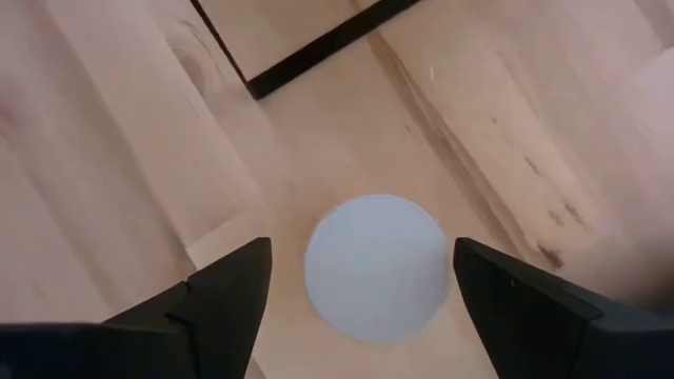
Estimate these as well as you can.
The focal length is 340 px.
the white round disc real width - 4.6 cm
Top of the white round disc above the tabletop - 5.9 cm
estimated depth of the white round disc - 11.0 cm
